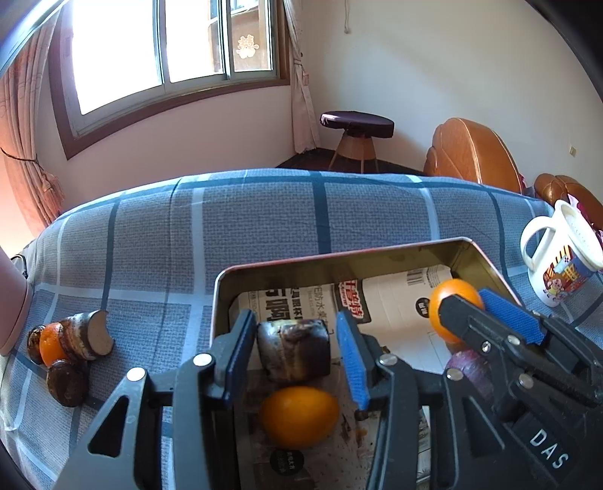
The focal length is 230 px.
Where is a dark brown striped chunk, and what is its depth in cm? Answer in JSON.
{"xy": [294, 351], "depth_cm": 10.7}
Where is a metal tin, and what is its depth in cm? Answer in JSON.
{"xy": [339, 260], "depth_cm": 15.0}
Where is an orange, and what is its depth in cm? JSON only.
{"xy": [300, 415], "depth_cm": 8.8}
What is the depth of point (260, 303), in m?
0.158
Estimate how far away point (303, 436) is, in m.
0.084
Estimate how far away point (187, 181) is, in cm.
19.5
